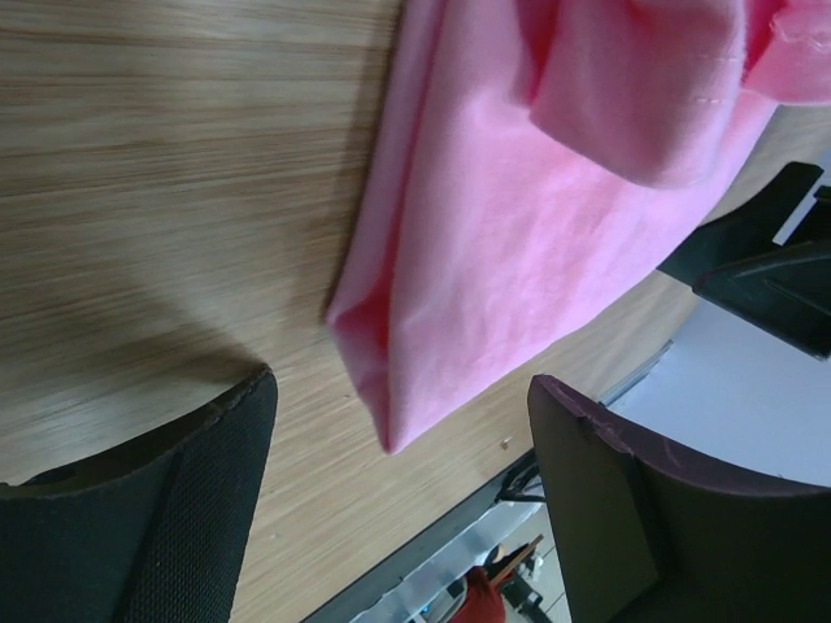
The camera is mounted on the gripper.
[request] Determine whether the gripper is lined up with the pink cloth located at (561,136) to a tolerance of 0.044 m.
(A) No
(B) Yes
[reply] (A) No
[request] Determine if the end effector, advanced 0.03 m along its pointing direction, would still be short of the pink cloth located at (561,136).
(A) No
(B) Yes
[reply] (A) No
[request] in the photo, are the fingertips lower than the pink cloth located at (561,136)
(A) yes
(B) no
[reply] (A) yes
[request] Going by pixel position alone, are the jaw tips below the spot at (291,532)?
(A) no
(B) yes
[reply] (A) no
